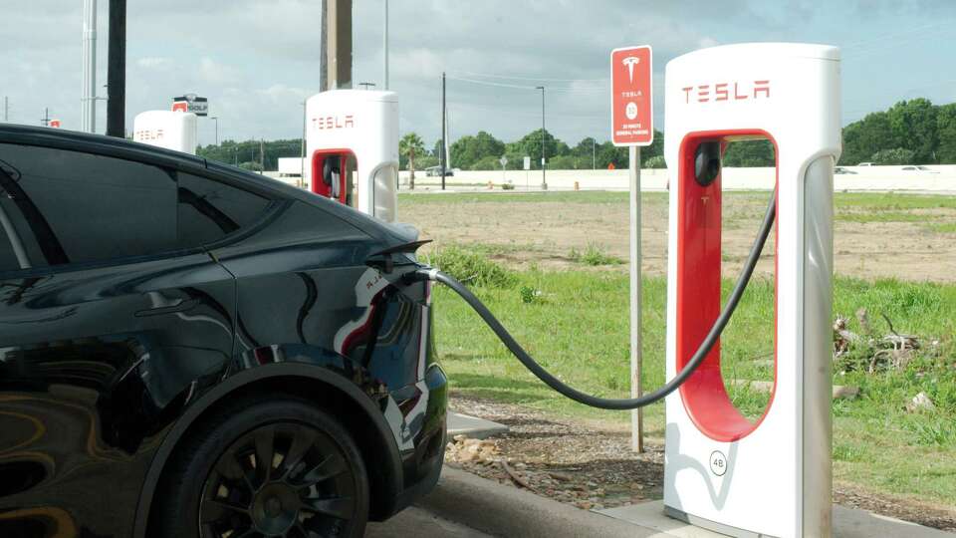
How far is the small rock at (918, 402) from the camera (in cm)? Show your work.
Endpoints: (905, 406), (935, 406)
Actual span ≈ 20.6 cm
Span in the image = 935 - 905 = 30 px
Focal length ≈ 1190 px
Distance from the camera = focal length × actual span / span in the image = 1190 × 20.6 / 30 = 817.1 cm
